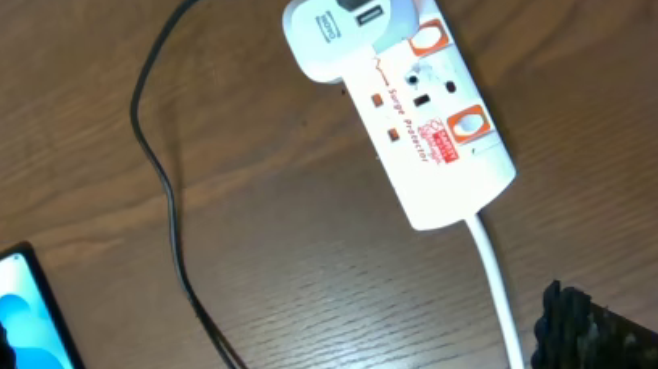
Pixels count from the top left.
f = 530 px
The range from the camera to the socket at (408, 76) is 0.304 m.
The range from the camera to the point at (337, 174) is 0.344 m.
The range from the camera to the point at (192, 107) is 0.355 m.
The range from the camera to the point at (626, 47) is 0.309 m.
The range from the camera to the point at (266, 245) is 0.358 m.
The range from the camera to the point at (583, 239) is 0.325 m.
